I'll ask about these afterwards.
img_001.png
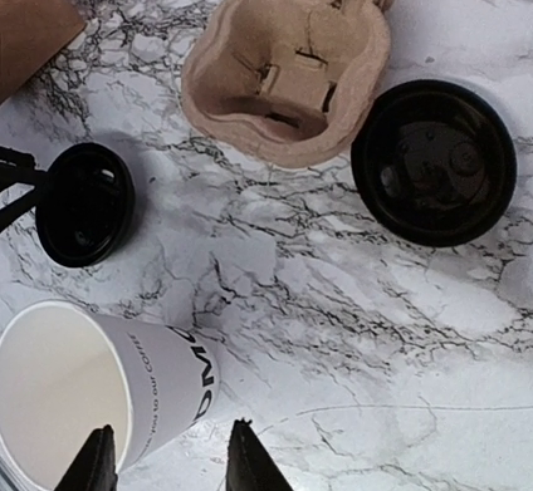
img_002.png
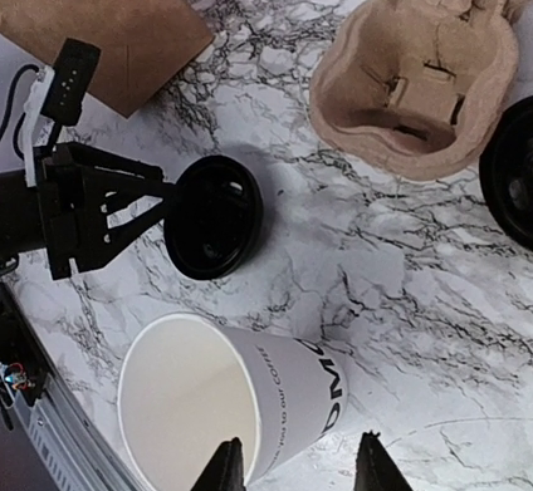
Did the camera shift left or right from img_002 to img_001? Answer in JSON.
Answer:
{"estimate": "right"}
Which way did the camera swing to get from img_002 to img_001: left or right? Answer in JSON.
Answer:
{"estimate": "right"}
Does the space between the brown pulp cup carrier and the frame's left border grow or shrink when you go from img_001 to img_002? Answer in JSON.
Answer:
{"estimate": "grow"}
